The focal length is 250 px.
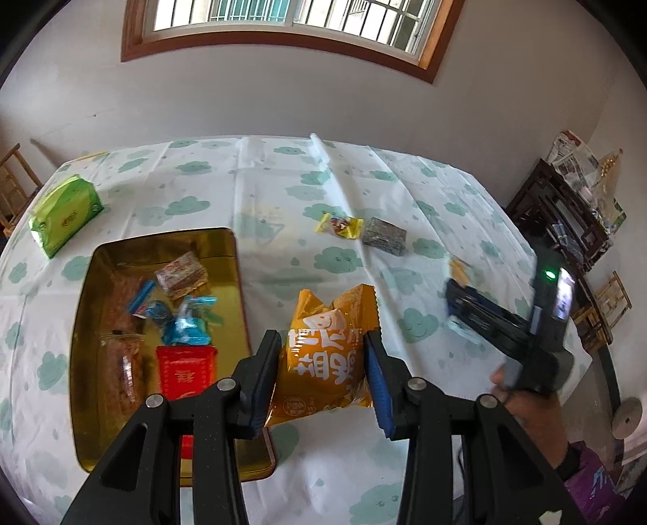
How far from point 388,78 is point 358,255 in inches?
45.37

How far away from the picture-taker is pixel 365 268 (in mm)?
320

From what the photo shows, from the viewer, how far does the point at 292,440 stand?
0.184 meters

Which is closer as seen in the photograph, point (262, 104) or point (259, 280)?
point (259, 280)

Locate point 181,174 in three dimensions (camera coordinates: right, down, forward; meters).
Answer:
(-0.252, -0.178, 0.366)

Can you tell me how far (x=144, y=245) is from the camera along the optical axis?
0.223 m

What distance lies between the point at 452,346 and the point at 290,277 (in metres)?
0.223

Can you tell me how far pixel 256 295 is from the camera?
26.5 centimetres

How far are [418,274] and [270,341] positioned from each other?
0.939 feet

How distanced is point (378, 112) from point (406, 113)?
6.78 inches

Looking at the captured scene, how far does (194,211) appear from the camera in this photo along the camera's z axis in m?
0.320

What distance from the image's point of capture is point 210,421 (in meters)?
0.058

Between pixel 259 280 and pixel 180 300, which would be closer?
pixel 180 300

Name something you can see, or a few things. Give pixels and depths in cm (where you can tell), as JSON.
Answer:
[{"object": "red packet", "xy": [186, 370], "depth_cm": 18.6}, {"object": "orange snack bag", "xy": [327, 351], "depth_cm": 10.0}, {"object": "open gold tin", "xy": [91, 282]}, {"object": "silver-grey block", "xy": [384, 235], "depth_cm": 33.3}, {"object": "green pack", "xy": [65, 213]}, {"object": "clear-wrapped bar", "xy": [182, 275]}]

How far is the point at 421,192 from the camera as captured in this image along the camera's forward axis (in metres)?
0.498

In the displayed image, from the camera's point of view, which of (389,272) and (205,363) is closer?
(205,363)

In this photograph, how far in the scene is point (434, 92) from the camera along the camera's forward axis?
3.247 feet

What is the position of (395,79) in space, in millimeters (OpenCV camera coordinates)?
(368, -980, 927)
